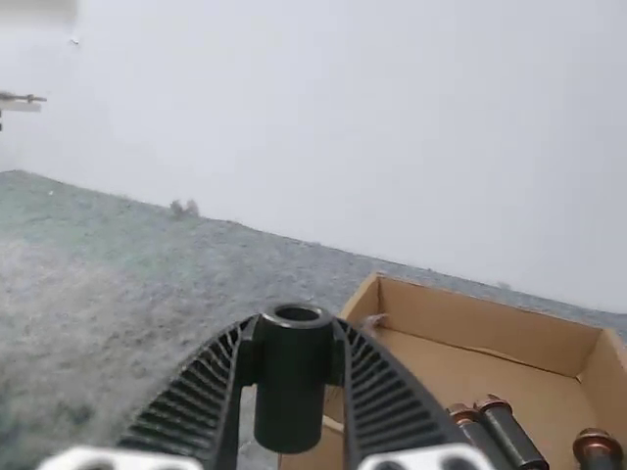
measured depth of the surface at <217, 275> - 0.41 m
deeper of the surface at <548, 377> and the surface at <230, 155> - the surface at <230, 155>
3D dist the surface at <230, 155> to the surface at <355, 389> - 0.46 m
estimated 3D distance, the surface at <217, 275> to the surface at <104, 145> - 0.32 m
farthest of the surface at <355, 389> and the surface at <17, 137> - the surface at <17, 137>
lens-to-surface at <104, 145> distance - 0.60 m
